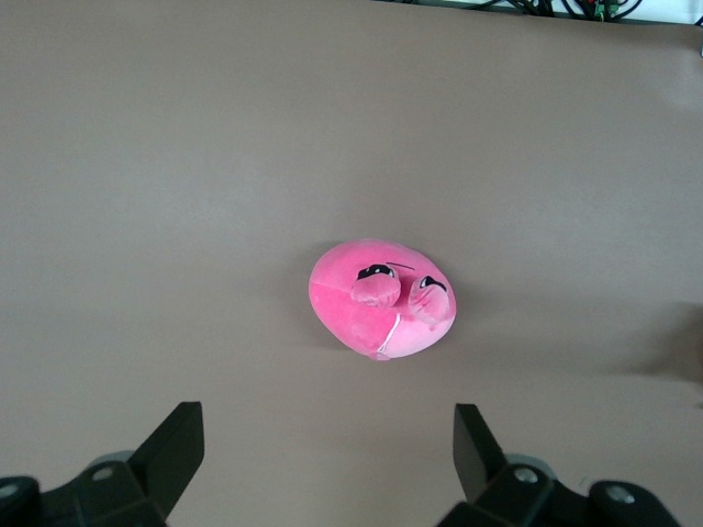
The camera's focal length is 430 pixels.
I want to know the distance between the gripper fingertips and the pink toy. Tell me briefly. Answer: Something like 27.1 cm.
